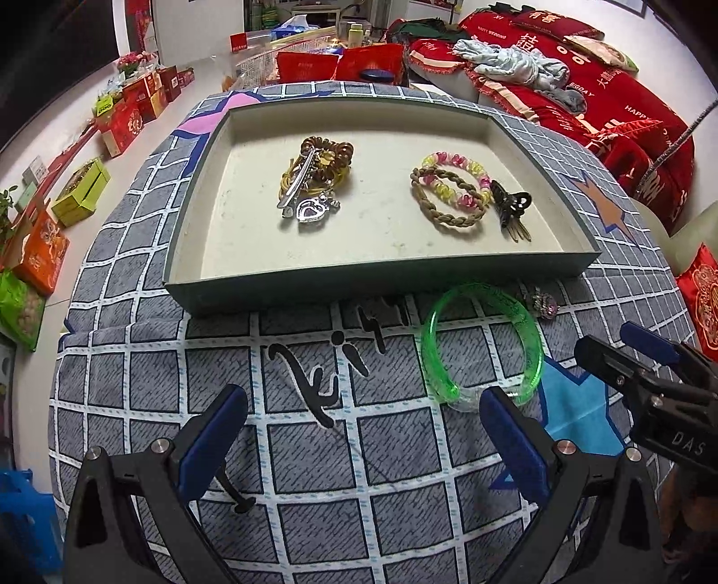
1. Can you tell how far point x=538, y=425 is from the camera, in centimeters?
It's roughly 7.4 cm from the lens.
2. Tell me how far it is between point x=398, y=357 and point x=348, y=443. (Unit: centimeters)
I'd say 4.9 cm.
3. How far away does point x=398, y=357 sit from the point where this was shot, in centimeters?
It's 13.8 cm away.
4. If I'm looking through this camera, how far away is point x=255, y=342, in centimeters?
13.2 cm, roughly.
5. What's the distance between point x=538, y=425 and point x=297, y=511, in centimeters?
It comes to 10.6 cm.
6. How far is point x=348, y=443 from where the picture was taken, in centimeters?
Roughly 11.6 cm.
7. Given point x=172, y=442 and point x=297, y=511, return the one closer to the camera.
Point x=172, y=442.
